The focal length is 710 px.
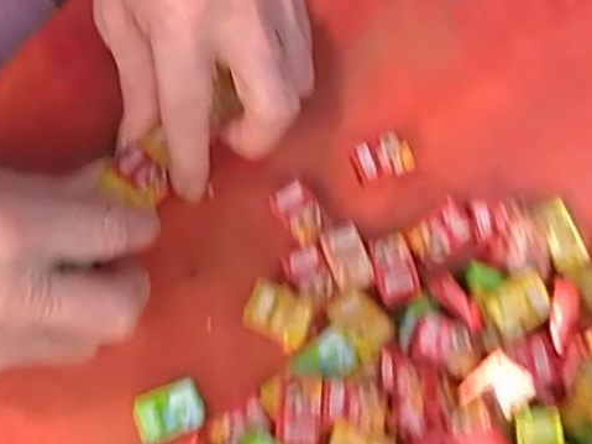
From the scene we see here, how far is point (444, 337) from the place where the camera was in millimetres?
289

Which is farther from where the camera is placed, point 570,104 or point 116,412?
point 570,104

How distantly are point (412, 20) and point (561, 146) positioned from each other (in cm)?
8.9

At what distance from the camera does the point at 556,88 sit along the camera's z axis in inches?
13.47

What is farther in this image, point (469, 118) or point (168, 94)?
point (469, 118)

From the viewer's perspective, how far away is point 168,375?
29.0 cm

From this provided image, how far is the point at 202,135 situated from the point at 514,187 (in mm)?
141

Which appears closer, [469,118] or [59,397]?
[59,397]

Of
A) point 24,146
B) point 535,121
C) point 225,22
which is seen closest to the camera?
point 225,22

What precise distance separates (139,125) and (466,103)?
149mm

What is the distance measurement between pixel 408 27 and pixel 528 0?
6.0cm

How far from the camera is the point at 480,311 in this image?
0.298m

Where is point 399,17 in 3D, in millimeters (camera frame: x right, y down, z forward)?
(48, -96, 338)

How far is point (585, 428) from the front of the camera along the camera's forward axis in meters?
0.281

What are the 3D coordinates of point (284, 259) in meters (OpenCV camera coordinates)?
(-0.005, 0.016, 0.303)

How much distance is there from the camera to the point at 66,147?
0.305 m

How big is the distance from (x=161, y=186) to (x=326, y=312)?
0.088 meters

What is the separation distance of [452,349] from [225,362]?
0.299ft

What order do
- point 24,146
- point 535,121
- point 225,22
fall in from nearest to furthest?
1. point 225,22
2. point 24,146
3. point 535,121

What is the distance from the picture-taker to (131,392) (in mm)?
286

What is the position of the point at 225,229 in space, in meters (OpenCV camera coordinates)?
(-0.031, 0.003, 0.307)

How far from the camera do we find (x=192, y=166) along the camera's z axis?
0.289m

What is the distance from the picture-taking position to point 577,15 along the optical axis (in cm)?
34.9
